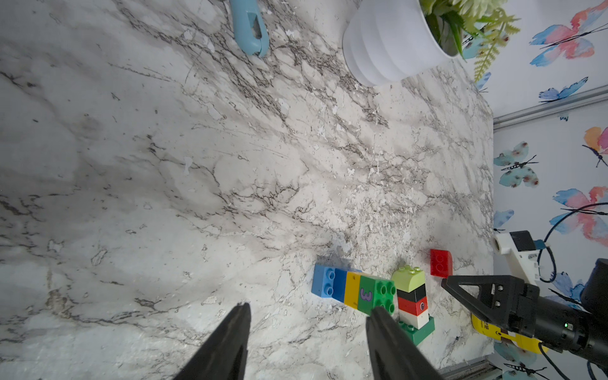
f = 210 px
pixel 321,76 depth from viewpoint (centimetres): 29
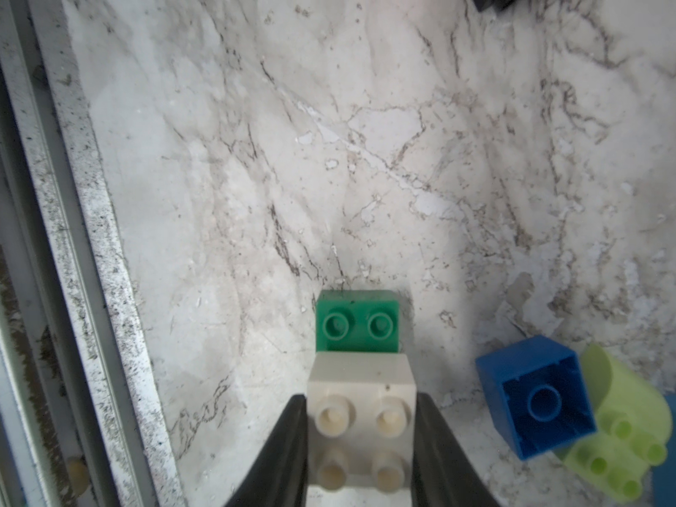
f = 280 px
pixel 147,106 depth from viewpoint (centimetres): 12
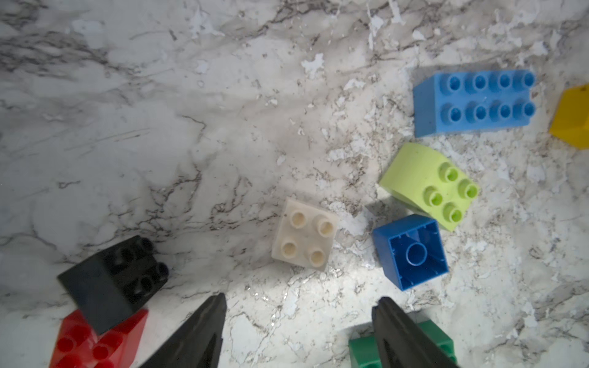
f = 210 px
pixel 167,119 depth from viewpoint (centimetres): 12
